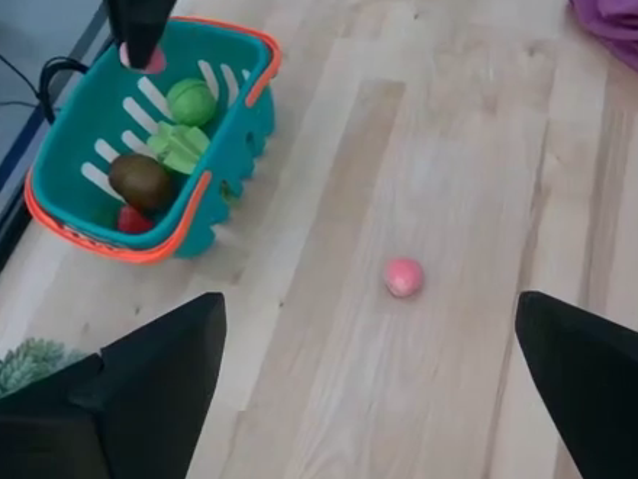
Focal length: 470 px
Q1. From the viewpoint of someone facing the lens, which side is the green ball seen at <192, 102> on when compared to the small red ball seen at <402, 272>, left or right?
A1. Right

Q2. If the green ball seen at <192, 102> had been mistakenly moved to exactly where the small red ball seen at <402, 272> is, which way would it need to go back in the image, left or right?
A2. Left

